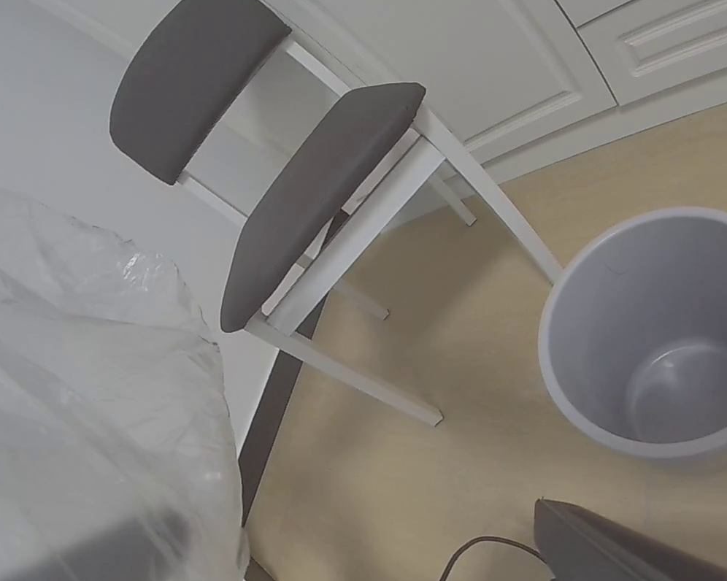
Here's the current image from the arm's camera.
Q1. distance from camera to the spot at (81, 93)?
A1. 79.6 cm

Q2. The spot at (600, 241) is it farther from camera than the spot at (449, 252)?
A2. Nope

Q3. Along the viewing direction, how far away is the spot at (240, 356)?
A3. 110.3 cm

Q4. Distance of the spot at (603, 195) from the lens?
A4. 64.8 cm

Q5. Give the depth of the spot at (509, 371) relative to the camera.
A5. 62.4 cm

